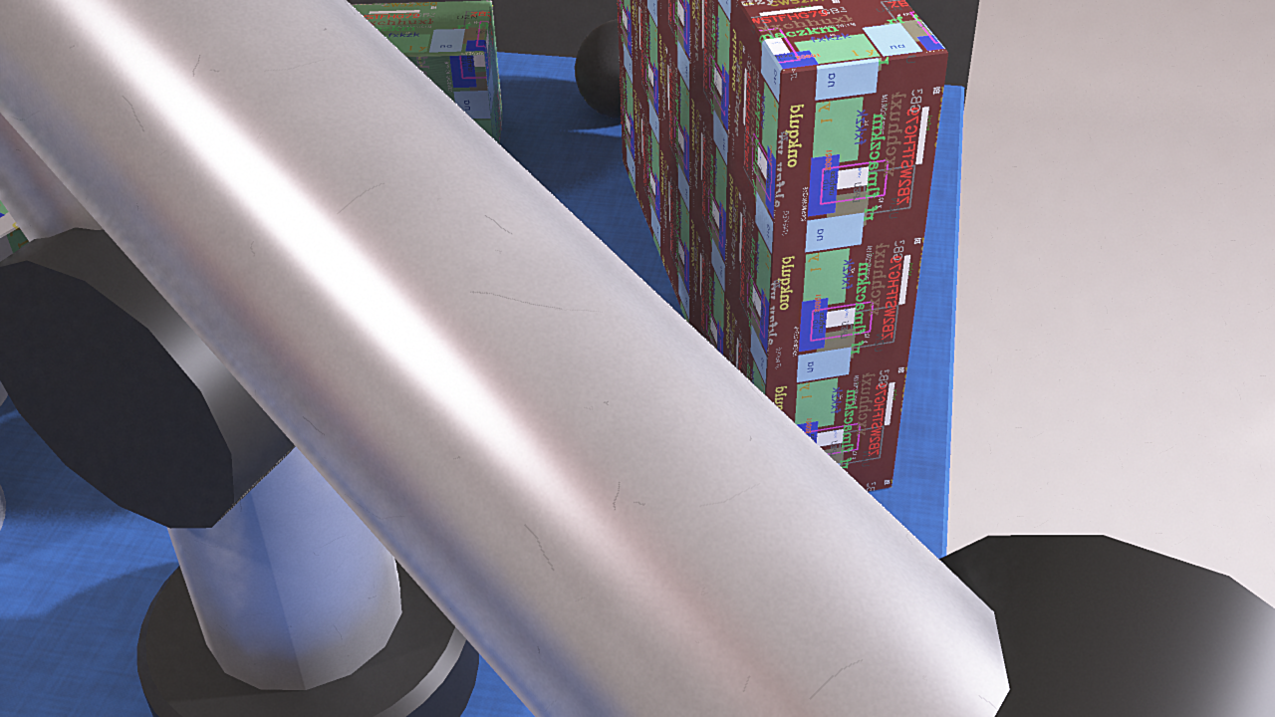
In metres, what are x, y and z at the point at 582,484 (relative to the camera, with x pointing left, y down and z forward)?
(0.009, 0.020, 0.219)

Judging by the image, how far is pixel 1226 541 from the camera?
1651 millimetres

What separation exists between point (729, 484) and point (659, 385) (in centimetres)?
2.1

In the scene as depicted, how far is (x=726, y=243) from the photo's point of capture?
0.560m

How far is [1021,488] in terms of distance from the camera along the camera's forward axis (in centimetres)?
172.6

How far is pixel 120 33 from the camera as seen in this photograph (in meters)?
0.258

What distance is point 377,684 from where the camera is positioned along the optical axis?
1.534 ft

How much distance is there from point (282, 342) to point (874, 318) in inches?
12.44

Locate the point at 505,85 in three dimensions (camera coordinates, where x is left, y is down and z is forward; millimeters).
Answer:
(80, -166, 854)

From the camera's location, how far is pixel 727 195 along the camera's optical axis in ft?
1.792

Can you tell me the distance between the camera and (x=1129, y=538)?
5.441 ft

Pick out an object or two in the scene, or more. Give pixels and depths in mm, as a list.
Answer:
- box (791, 194): 478 mm

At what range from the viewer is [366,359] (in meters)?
0.234

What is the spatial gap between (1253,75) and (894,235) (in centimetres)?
229.2

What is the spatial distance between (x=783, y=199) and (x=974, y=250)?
66.96 inches

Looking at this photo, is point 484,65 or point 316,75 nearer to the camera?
point 316,75

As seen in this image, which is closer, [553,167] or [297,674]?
[297,674]

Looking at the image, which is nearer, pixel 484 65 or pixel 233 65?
pixel 233 65
